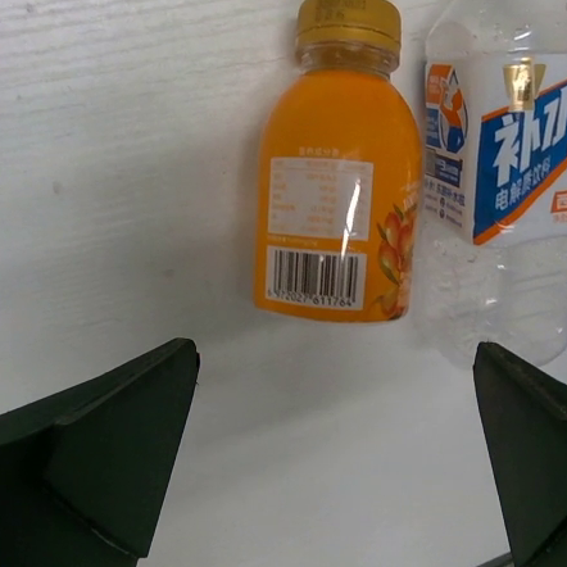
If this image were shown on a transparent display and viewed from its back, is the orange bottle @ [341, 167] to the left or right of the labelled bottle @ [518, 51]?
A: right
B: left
A: right
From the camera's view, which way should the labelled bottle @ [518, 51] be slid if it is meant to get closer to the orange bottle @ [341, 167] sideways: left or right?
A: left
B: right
A: left
